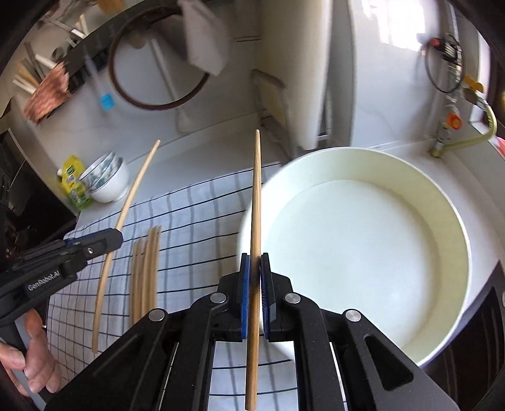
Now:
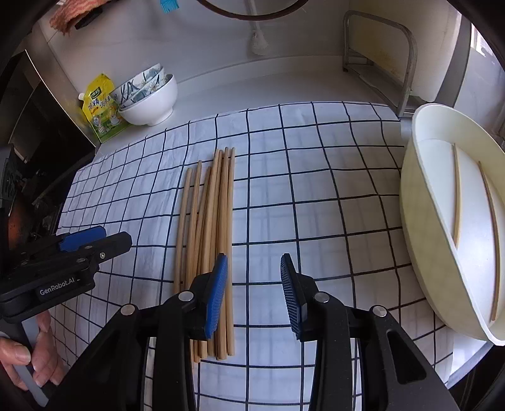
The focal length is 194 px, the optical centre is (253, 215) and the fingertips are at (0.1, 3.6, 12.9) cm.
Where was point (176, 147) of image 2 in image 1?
[128, 224]
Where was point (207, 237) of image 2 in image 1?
[143, 288]
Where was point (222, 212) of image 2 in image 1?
[151, 272]
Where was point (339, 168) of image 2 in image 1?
[225, 234]
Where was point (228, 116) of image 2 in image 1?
[158, 199]
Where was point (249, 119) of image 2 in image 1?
[170, 201]
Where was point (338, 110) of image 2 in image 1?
[230, 182]
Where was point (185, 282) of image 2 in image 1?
[133, 315]
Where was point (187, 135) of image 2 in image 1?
[134, 215]
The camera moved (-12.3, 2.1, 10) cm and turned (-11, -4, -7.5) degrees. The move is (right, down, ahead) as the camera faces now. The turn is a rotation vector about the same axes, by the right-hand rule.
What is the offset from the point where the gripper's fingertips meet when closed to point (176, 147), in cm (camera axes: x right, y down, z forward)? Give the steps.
Match in image 1: (128, 224)
Lens distortion: too large to triangulate
Estimated depth ≈ 27.2 cm
Right of the camera ≈ -12.0 cm
Down from the camera ≈ -10.5 cm
From the fingertips = (right, down, depth) - fingertips = (-12.0, -10.5, 27.2) - (0.1, 3.6, 12.9) = (-12.1, -14.1, 14.3) cm
Between the fingers? no
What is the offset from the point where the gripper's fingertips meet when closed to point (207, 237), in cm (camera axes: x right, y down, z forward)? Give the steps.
Match in image 1: (143, 288)
Lens distortion: too large to triangulate
Estimated depth ≈ 18.8 cm
Right of the camera = (x - centre x) · depth / focal length = (207 - 253) · 18.8 / 194 = -4.5 cm
Down from the camera = (y - centre y) · depth / focal length = (237 - 215) · 18.8 / 194 = 2.1 cm
From the fingertips = (right, down, depth) - fingertips = (-4.5, 2.1, 18.8) - (0.1, 3.6, 12.9) = (-4.6, -1.5, 5.9) cm
Between the fingers? no
